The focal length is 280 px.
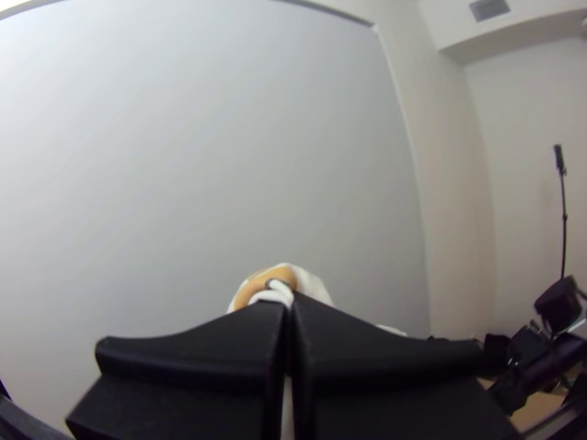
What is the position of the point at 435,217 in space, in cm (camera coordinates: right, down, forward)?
(55.4, -1.3, 99.9)

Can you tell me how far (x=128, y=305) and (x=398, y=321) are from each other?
81.0 cm

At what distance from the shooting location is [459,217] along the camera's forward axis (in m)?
1.11

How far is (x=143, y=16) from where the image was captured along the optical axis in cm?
47.8

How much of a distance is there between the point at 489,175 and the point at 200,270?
62.39 inches

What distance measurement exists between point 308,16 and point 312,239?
69.4 centimetres

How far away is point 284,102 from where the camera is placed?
2.189ft

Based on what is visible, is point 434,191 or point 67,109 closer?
point 67,109

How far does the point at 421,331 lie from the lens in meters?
0.95

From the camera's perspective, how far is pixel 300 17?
2.312 feet

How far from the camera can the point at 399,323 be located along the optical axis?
870 mm

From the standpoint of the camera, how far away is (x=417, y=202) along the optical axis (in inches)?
36.74

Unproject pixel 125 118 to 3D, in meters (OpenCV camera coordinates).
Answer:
(-0.344, -0.211, 0.476)

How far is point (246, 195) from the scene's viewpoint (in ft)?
2.01

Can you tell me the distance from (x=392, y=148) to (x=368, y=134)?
0.374 feet

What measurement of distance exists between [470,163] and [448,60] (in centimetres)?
59.7

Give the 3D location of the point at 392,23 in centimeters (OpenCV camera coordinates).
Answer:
(43.6, -85.9, 95.1)

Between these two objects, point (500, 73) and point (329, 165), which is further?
point (500, 73)

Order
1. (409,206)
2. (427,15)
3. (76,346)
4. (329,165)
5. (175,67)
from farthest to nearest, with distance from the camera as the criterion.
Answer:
1. (427,15)
2. (409,206)
3. (329,165)
4. (175,67)
5. (76,346)

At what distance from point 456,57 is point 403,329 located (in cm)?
135.4

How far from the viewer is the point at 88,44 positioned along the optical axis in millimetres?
416

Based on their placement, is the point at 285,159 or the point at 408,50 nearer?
the point at 285,159

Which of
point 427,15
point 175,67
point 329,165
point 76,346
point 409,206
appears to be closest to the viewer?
point 76,346
